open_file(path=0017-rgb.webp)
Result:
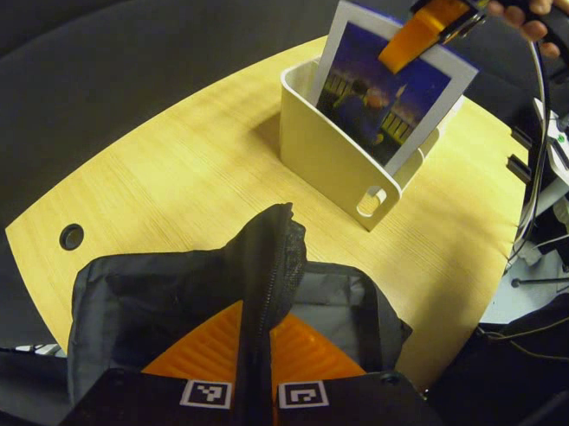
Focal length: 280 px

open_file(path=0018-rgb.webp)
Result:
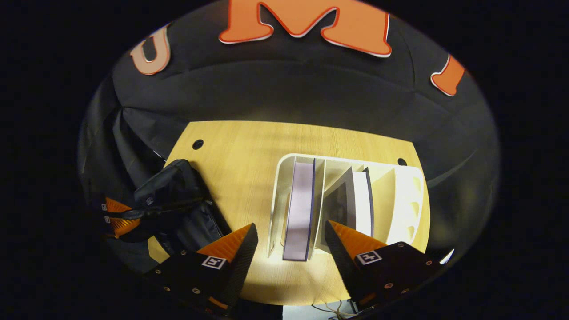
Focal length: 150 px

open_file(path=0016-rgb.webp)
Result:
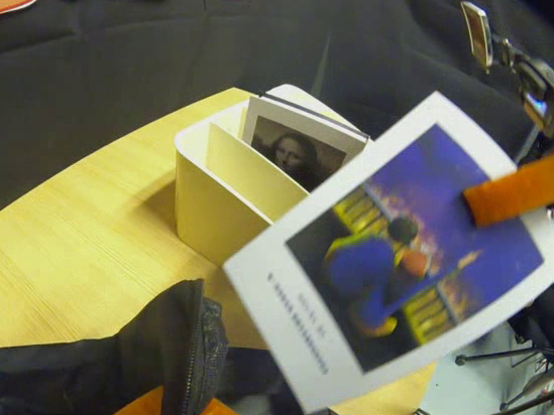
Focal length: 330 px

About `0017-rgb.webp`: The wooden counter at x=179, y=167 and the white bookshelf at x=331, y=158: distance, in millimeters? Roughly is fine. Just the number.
274
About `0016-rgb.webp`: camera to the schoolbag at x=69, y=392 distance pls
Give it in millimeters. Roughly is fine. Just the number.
227
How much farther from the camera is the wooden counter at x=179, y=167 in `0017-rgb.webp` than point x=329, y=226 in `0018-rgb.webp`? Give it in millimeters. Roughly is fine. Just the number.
335
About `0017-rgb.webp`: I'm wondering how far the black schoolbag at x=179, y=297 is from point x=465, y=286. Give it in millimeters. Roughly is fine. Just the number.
470
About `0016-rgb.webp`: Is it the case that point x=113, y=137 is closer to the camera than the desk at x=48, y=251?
no
